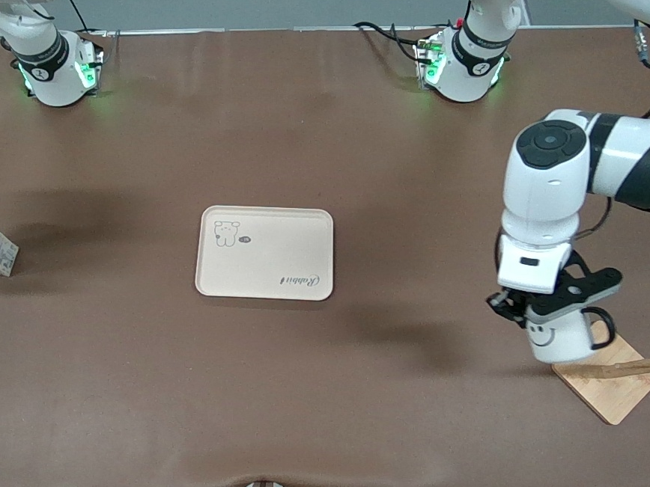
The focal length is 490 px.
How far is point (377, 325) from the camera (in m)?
1.065
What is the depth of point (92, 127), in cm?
126.8
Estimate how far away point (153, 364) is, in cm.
104.9
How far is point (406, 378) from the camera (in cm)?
102.7
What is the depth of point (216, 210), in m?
1.171
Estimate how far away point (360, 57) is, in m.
1.323
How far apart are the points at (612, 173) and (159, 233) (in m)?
0.867
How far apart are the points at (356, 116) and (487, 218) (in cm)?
40.5
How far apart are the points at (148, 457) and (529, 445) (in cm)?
75.9
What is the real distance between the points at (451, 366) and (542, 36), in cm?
95.8
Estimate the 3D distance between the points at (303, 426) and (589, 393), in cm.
58.1
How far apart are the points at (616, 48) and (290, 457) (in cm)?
135.5
